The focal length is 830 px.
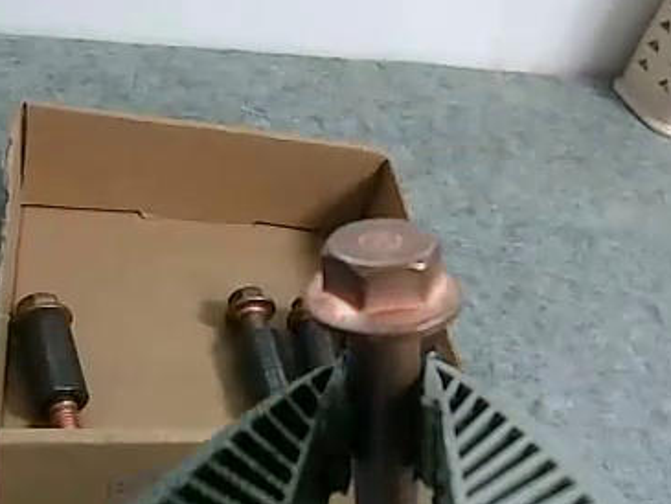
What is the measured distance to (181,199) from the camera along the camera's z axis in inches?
14.45

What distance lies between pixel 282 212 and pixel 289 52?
178 millimetres

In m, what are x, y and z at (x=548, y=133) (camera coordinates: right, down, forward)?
(0.147, -0.082, 0.566)

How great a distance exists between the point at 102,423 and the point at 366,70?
1.072 feet

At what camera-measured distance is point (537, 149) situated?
1.780 feet

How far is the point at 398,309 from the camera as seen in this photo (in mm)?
106

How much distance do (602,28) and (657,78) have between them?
5.9 cm

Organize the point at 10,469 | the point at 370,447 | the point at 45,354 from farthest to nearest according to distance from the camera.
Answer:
the point at 45,354 > the point at 10,469 > the point at 370,447

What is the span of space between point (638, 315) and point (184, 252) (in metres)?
0.243

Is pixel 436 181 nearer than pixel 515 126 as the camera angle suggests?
Yes

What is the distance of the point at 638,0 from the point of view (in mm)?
611

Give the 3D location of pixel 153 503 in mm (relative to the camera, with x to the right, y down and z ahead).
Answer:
(-21, 29, 99)

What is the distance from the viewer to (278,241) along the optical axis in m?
0.388

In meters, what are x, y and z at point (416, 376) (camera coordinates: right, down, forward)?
(0.011, 0.017, 0.116)

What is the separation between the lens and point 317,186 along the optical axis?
376 mm

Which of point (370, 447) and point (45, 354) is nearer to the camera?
point (370, 447)

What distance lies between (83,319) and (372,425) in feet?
0.749

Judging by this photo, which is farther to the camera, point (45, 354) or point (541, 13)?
point (541, 13)

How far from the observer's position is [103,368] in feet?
1.015

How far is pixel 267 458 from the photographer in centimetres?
10.8

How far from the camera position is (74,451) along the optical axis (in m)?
0.235

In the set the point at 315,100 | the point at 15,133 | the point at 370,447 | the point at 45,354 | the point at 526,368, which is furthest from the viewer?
the point at 315,100

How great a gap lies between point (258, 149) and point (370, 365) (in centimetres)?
25.2
